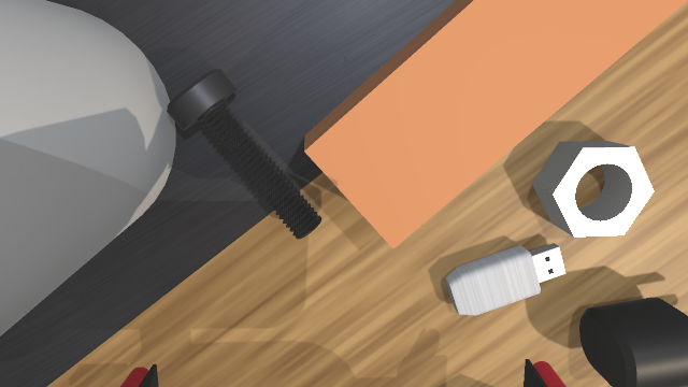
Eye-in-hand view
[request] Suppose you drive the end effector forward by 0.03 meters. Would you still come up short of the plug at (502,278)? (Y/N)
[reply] Y
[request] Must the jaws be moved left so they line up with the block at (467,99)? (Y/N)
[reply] N
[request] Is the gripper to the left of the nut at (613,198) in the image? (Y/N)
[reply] Y
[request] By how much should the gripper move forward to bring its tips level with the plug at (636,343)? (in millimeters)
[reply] 43 millimeters
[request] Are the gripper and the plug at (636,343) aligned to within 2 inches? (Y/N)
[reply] N
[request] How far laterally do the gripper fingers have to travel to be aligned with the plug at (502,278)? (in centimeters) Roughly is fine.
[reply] 6 centimeters to the right
